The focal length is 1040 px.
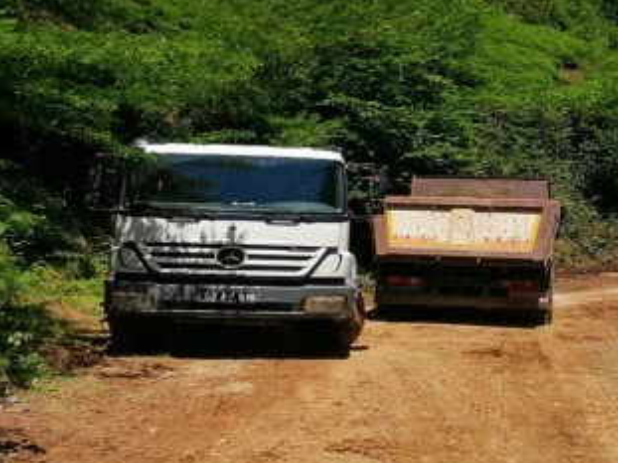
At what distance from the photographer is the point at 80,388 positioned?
9.15m

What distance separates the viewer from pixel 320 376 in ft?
32.9

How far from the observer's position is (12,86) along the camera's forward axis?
10296 mm

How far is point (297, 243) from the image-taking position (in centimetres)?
1073

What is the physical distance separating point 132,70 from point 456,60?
1269 cm

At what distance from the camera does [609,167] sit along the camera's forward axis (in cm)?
2757

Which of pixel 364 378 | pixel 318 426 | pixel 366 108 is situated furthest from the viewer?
pixel 366 108

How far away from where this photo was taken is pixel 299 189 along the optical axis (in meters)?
11.2

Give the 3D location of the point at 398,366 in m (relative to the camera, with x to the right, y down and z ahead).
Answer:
(0.92, 1.39, 10.74)

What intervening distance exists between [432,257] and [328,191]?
402cm

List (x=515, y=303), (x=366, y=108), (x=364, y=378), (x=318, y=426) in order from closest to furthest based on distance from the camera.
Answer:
1. (x=318, y=426)
2. (x=364, y=378)
3. (x=515, y=303)
4. (x=366, y=108)

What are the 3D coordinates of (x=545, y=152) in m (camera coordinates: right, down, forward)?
(6.22, -2.09, 27.31)

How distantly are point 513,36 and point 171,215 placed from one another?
113ft

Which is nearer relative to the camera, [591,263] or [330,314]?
[330,314]

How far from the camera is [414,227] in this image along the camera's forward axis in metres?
15.4

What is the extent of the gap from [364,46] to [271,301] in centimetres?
1212

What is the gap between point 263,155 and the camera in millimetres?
11410

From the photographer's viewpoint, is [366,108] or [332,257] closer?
[332,257]

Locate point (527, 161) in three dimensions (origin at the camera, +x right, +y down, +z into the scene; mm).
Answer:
(5574, -1775, 26490)

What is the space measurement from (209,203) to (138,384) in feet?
7.57

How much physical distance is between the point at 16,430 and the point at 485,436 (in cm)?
337

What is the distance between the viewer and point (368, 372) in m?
10.3

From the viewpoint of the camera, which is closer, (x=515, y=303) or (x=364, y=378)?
(x=364, y=378)
